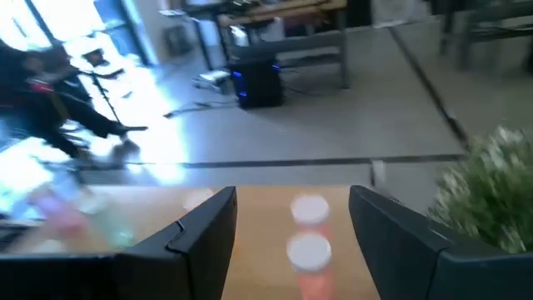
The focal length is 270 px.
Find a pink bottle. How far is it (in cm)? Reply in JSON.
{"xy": [308, 247], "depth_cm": 16.9}
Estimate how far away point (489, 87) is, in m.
2.34
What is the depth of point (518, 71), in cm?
246.0
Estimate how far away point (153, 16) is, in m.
4.87
